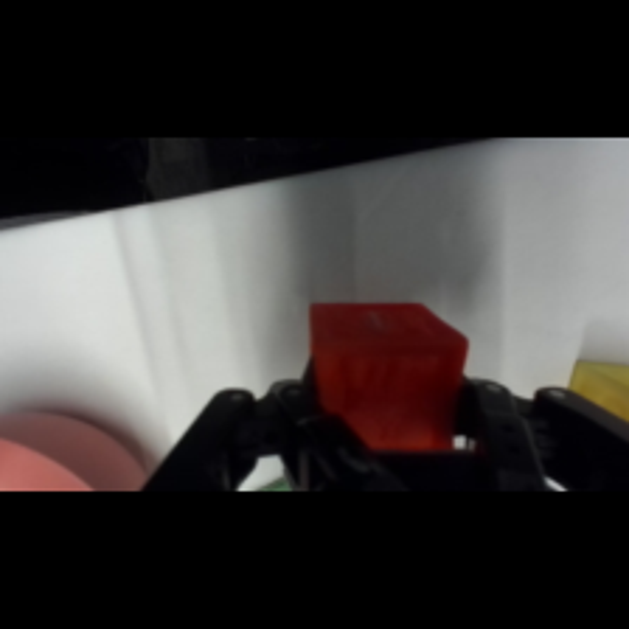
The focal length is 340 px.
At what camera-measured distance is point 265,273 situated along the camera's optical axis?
0.204 meters

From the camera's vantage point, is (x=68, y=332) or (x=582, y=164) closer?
(x=582, y=164)

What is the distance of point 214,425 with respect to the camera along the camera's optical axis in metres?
0.098

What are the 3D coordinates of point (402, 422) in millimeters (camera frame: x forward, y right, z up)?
(126, 32, -39)

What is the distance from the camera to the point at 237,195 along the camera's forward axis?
0.194 m

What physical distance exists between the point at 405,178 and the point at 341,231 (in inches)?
1.77

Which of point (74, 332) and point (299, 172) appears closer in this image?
point (299, 172)

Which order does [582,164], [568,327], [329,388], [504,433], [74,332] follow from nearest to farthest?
1. [504,433]
2. [329,388]
3. [582,164]
4. [568,327]
5. [74,332]

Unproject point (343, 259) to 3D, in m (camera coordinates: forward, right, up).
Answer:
(0.199, 0.017, 0.035)

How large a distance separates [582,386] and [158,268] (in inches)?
10.29

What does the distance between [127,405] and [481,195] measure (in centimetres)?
25.7

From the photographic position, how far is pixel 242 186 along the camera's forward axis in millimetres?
193

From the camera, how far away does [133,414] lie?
23.2 centimetres

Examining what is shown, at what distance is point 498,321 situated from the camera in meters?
0.202

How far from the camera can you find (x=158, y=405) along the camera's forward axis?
0.230 meters

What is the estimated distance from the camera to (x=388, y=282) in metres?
0.201

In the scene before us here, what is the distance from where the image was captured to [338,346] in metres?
0.118

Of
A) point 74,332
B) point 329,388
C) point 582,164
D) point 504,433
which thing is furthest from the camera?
point 74,332

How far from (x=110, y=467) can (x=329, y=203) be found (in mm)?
199

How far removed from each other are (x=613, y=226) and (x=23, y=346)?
0.366 meters

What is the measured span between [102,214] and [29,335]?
0.323 ft

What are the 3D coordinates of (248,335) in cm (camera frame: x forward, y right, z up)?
(21.4, -4.2, -1.1)

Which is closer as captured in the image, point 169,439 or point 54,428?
point 54,428
